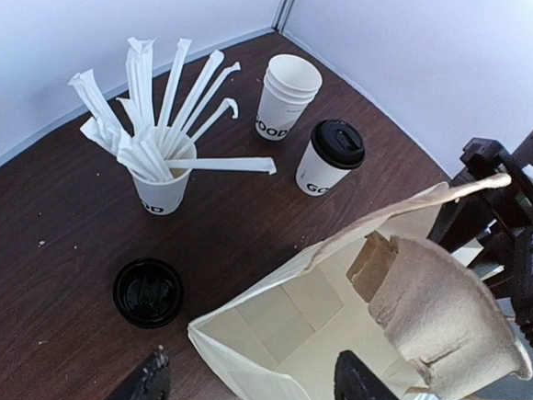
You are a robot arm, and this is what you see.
Planning a pinch grasp on the black lid seen at (336,142): how wide is it? The black lid seen at (336,142) has a width of 8.5 cm.
Quick one: depth of the black lid seen at (336,142)? Relative to the camera, the black lid seen at (336,142) sits at a depth of 42.5 cm.
